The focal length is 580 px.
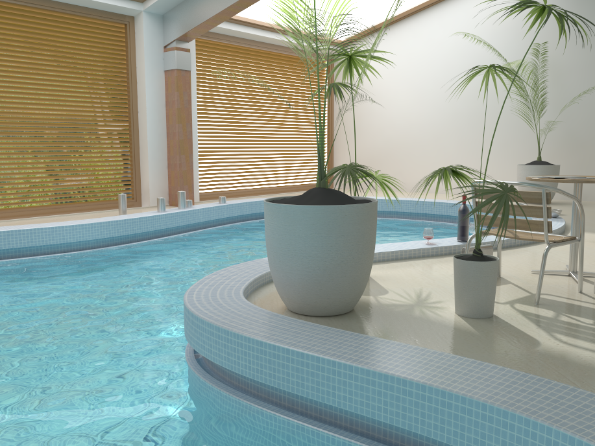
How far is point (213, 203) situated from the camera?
9.13m

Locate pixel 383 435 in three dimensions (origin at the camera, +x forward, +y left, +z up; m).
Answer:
(2.39, -0.35, -0.88)

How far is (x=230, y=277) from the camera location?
387 centimetres

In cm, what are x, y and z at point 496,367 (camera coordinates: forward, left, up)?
(229, -78, -57)

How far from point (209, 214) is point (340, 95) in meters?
5.02

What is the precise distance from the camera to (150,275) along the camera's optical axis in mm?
5463

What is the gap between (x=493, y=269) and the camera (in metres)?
3.17

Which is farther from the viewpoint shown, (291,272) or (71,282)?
(71,282)

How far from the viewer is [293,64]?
40.6 ft

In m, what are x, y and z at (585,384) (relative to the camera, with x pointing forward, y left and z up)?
(2.32, -1.15, -0.65)

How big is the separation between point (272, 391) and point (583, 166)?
9.08 m

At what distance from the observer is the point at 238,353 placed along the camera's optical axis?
8.96 feet

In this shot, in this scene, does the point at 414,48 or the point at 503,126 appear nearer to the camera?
the point at 503,126

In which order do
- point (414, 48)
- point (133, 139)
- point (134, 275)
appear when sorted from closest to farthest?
1. point (134, 275)
2. point (133, 139)
3. point (414, 48)

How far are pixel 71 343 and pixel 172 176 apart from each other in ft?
19.9

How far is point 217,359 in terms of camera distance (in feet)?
9.40

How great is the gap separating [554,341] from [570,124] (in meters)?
8.41

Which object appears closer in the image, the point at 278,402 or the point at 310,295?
the point at 278,402

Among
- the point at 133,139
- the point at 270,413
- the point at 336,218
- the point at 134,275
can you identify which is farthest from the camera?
the point at 133,139

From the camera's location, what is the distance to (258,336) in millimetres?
2666

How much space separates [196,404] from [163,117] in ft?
23.9

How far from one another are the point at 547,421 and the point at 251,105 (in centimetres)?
1028

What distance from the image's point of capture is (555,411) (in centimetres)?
191
